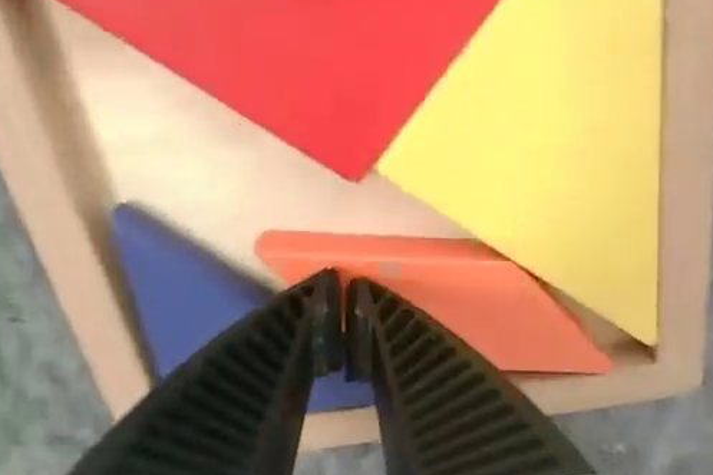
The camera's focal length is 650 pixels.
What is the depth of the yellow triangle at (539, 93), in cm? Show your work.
True span ≈ 3.9 cm
Edge pixels: (431, 91), (660, 96)
Span in the image = √((660 - 431)² + (96 - 91)²) = 229 px
Depth = focal length · true span / span in the image = 650 · 3.9 / 229 = 11.1 cm
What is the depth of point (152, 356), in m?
0.135
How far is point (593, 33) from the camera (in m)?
0.106
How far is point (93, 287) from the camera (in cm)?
12.4
